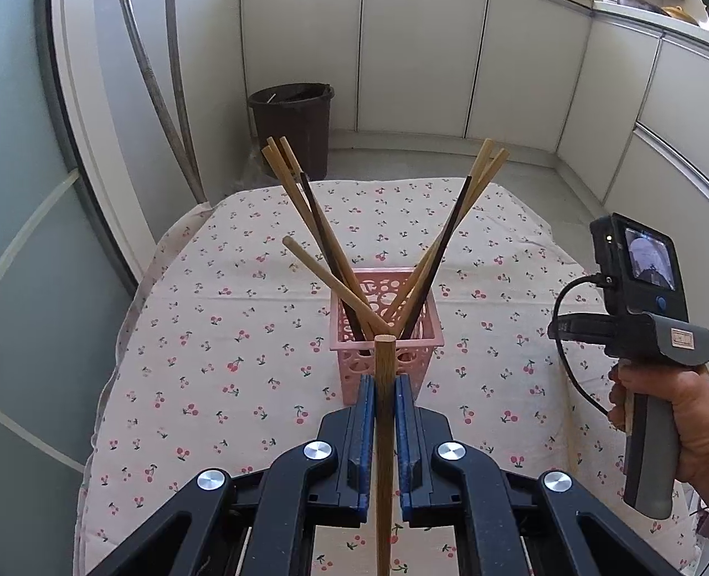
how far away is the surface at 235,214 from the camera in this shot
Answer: 51.1cm
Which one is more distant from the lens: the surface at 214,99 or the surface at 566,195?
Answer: the surface at 566,195
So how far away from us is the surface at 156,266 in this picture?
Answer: 43.8cm
